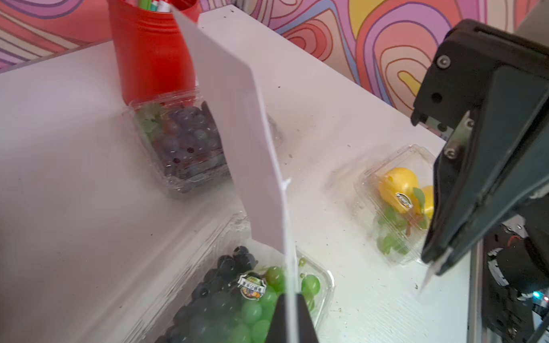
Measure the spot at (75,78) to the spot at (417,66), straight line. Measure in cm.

I get 66.4 cm.

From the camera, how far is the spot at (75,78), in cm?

It's roughly 42.3 cm from the lens.

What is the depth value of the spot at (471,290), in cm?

38.6 cm, roughly.

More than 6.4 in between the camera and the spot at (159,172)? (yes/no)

yes

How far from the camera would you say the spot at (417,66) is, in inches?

23.4 in, roughly.

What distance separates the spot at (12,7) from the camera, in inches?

Around 15.4 in.

